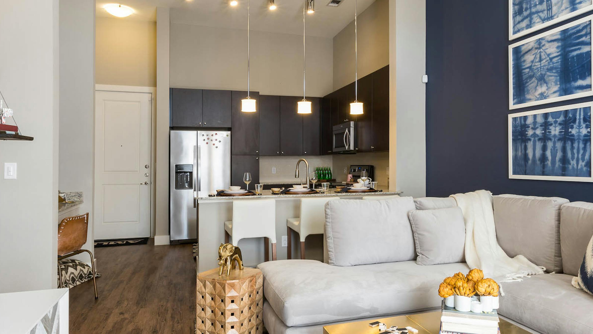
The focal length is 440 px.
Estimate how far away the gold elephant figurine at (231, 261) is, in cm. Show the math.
Opposite edges: (228, 243), (228, 276)
Actual span ≈ 17.9 cm
Span in pixels = 276 − 243 = 33 px
Depth = focal length × actual span / span in pixels = 440 × 17.9 / 33 = 238.7 cm
